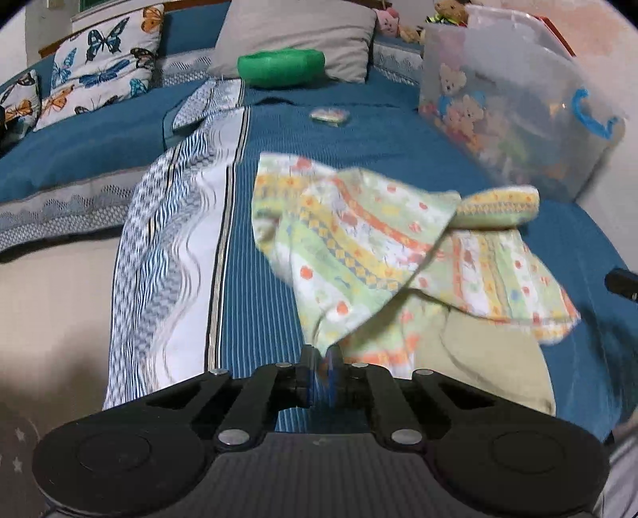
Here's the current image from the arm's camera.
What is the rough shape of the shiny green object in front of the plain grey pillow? A rounded, elongated oval
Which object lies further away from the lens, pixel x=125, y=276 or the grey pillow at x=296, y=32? The grey pillow at x=296, y=32.
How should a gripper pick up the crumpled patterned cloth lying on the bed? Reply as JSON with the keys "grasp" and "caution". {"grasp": "pinch a raised fold of the cloth and lift slowly", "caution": "avoid catching the bedspread underneath"}
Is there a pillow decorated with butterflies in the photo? Yes, there is.
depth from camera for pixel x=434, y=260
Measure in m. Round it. Around 0.24 m.
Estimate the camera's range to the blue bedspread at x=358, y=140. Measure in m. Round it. Around 0.45 m.
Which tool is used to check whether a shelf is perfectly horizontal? A spirit level
